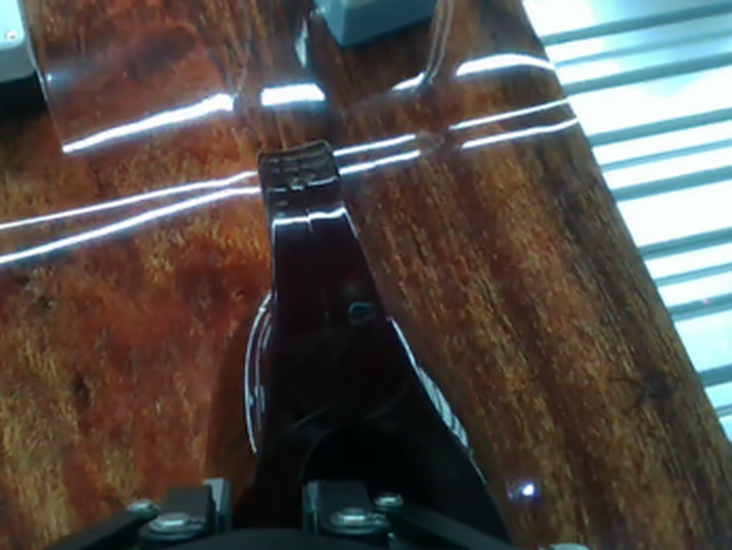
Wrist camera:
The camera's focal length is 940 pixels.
how far behind point (7, 236), depth-wise, is point (506, 68)? Around 8.9 cm.
how far behind point (556, 378), depth-wise, is point (405, 40)? Around 8.2 cm.
how far behind point (519, 462), depth-wise, is point (512, 55)? Around 10.9 cm.
How far apart, point to point, are point (7, 236) and point (506, 68)? Around 33.4 cm.
